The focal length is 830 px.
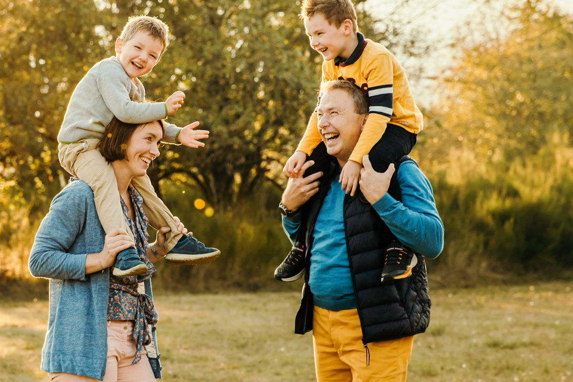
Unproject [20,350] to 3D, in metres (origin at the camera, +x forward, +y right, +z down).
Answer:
(8.65, -2.84, 1.71)

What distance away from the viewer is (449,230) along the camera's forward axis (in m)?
15.9

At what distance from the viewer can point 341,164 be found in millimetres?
3227

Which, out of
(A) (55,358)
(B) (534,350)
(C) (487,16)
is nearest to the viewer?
(A) (55,358)

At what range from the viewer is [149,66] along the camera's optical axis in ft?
10.5

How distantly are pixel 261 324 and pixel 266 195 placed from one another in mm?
5869

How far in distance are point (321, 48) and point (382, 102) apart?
0.43 meters

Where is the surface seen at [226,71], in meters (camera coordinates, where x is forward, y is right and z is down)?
(14.19, -1.04, -2.05)

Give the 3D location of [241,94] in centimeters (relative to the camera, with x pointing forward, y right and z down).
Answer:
(1456, -79, -170)

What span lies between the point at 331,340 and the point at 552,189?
49.2 feet

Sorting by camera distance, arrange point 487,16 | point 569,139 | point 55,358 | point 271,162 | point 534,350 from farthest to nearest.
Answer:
point 487,16
point 569,139
point 271,162
point 534,350
point 55,358

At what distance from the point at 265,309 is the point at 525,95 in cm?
1518

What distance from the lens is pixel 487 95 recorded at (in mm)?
24959

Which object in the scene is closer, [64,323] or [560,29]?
[64,323]

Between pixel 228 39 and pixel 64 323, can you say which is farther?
pixel 228 39

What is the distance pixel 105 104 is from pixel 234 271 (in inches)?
456

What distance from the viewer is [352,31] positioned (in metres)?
3.44

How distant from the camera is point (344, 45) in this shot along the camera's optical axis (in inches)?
135

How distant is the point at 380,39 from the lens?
15974 mm

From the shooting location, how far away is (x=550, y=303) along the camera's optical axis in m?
12.9

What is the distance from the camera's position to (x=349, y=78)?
338cm

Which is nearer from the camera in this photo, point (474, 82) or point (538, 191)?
point (538, 191)

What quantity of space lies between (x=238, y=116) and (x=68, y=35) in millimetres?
3260
